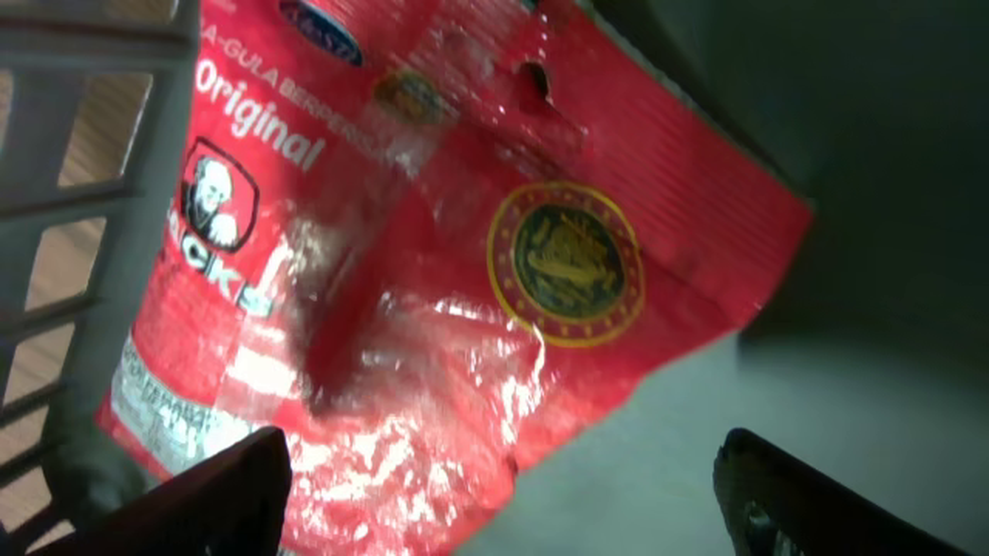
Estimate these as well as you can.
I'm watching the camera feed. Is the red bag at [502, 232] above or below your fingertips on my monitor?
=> In the image, the red bag at [502, 232] is above the fingertips.
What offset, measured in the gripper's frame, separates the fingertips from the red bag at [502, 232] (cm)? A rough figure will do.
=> 0 centimetres right, 4 centimetres up and 1 centimetre forward in the hand's frame.
